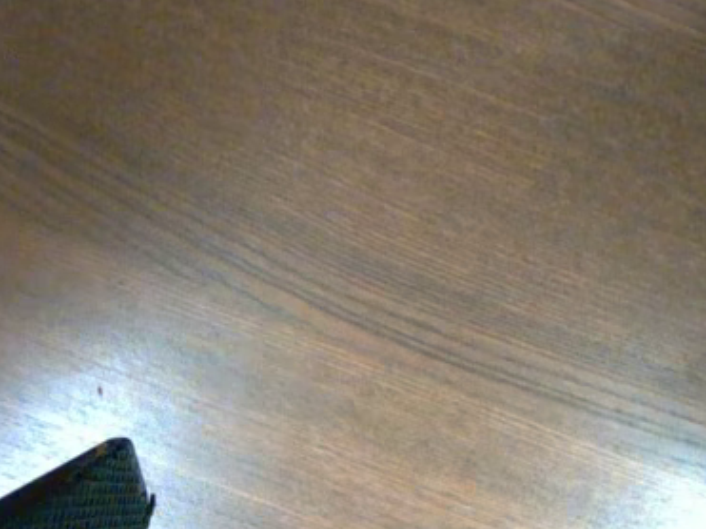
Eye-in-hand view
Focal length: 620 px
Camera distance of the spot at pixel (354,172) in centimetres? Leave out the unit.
27.0
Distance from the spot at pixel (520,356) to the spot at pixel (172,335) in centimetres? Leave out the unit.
16.4
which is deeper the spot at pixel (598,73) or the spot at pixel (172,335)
spot at pixel (172,335)
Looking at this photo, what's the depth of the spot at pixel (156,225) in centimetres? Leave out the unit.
29.7
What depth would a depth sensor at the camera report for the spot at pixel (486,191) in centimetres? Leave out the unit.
25.9
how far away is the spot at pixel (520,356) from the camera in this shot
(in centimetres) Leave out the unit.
27.3
